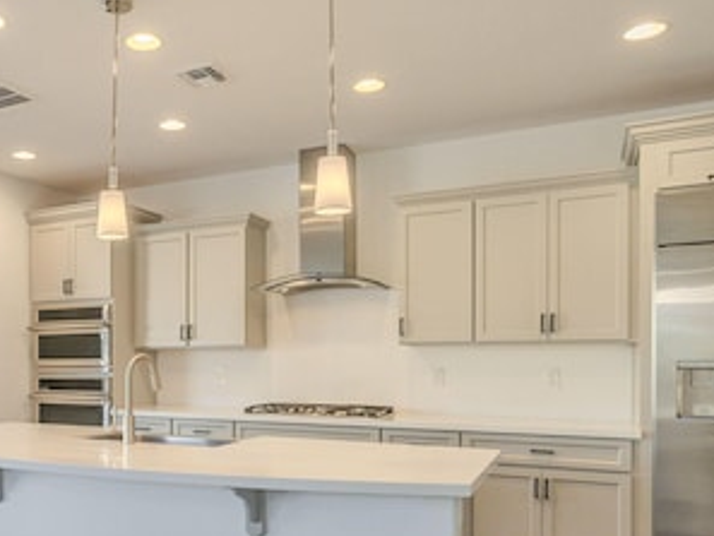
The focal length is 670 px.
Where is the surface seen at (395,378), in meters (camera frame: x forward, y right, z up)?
(4.74, 0.23, -0.77)

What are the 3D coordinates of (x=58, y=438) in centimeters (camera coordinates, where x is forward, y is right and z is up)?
(290, -140, -80)

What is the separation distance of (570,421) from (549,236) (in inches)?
43.0

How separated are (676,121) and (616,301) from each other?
3.14ft

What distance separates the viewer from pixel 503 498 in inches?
155

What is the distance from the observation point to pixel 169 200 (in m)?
5.40

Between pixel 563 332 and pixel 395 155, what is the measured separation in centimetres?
160

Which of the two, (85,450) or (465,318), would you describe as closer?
(85,450)

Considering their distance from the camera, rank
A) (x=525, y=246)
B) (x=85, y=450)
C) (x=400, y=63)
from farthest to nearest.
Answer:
(x=525, y=246) → (x=400, y=63) → (x=85, y=450)

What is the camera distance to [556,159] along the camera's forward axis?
182 inches

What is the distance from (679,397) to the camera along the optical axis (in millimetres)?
3793

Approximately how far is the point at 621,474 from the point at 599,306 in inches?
37.4

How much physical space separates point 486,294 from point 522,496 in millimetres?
1205

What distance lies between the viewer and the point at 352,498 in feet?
7.42

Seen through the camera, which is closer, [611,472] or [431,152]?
[611,472]

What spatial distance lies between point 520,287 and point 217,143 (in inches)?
82.4

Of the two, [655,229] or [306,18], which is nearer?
[306,18]

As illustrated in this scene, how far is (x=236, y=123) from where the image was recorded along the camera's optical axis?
164 inches

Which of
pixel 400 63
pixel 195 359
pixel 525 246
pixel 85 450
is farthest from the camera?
pixel 195 359

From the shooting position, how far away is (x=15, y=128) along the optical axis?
3912 millimetres

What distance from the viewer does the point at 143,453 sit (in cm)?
255

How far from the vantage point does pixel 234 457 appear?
243 centimetres

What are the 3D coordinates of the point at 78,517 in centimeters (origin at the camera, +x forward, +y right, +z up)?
(254, -115, -104)
